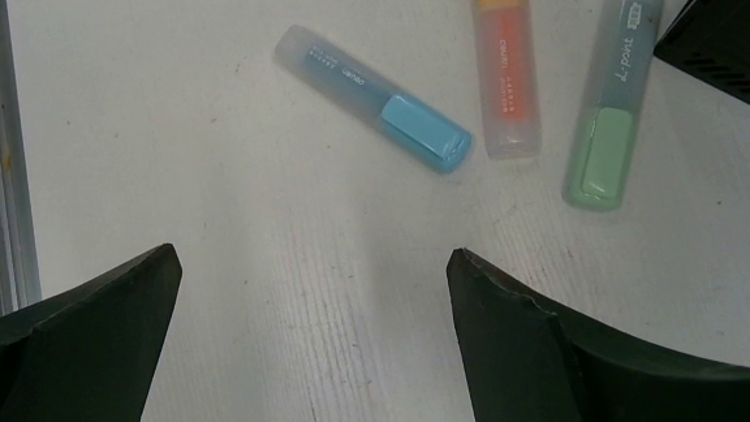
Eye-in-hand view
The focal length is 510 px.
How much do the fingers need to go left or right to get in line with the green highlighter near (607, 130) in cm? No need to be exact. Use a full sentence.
Centering the tool tip on the green highlighter near (607, 130) calls for a sideways translation of 13 centimetres right.
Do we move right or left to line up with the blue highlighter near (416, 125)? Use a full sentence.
To center on the blue highlighter near (416, 125), the arm must translate right.
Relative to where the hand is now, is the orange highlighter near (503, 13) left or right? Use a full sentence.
Relative to the gripper, the orange highlighter near (503, 13) is on the right.
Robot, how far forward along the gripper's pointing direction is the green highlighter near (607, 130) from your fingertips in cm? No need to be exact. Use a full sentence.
Depth-wise, along the approach, the green highlighter near (607, 130) lies in front of the fingers by 9 centimetres.
